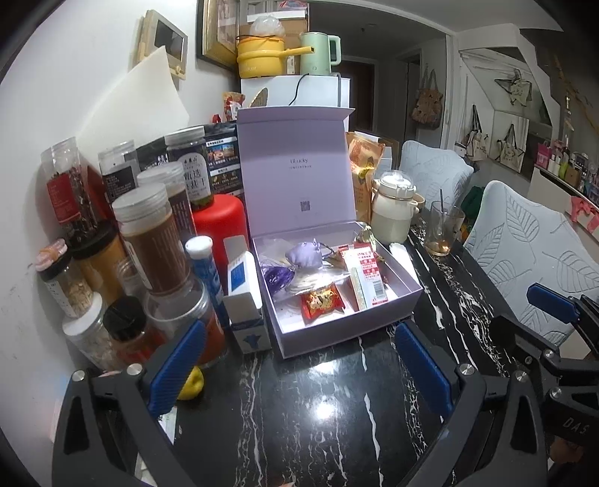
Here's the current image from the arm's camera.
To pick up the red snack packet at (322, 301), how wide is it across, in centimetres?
The red snack packet at (322, 301) has a width of 3.9 cm.
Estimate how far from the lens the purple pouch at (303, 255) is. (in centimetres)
The distance from the camera to the purple pouch at (303, 255) is 37.4 cm.
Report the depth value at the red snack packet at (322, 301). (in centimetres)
The red snack packet at (322, 301) has a depth from the camera of 33.6 cm.
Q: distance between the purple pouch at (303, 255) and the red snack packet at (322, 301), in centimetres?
The estimated distance from the red snack packet at (322, 301) to the purple pouch at (303, 255) is 8.2 cm.
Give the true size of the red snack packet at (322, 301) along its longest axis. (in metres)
Tip to tip, the red snack packet at (322, 301) measures about 0.063 m.
